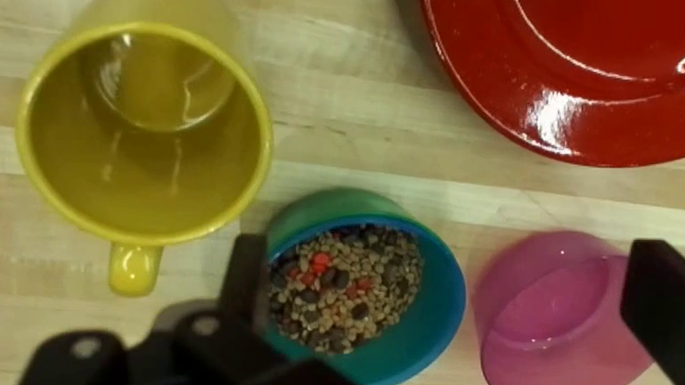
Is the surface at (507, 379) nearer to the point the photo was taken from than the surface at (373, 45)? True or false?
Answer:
False.
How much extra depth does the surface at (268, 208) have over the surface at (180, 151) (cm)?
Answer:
5.4 centimetres.
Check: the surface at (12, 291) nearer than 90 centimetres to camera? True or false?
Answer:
True.
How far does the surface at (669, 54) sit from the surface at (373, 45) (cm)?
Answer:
16.2 centimetres.
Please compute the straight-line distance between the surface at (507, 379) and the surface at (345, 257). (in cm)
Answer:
14.5 centimetres.
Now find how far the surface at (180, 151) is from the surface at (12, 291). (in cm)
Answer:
13.9 centimetres.
